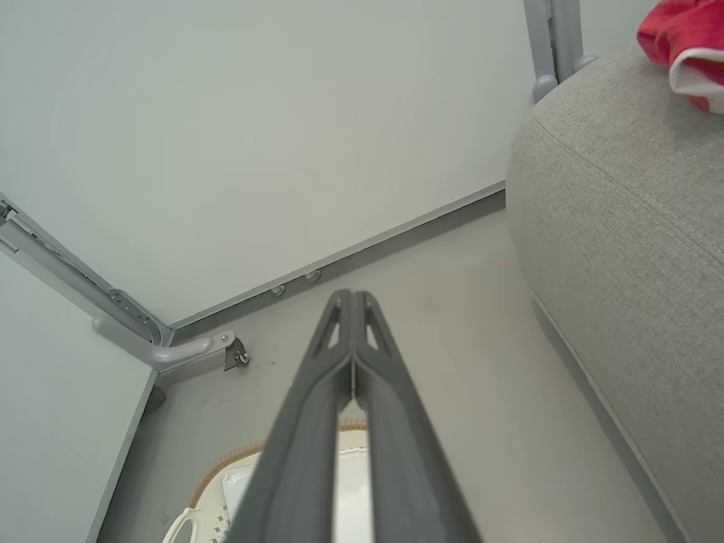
### closer one? the surface at <716, 130> / the surface at <101, 18>
Use a full sentence.
For the surface at <716, 130> versus the surface at <101, 18>, closer to the camera is the surface at <716, 130>.

### Estimate the distance between the camera and the surface at <345, 116>. Use a full sentence.
The surface at <345, 116> lies at roughly 63.1 cm from the camera.

### What's the depth of the surface at <78, 195> in this frame? Use a full sentence.
The surface at <78, 195> has a depth from the camera of 66.9 cm.

### How far from the camera would you say the surface at <504, 191> is? Use a full sentence.
The camera is separated from the surface at <504, 191> by 83.1 cm.

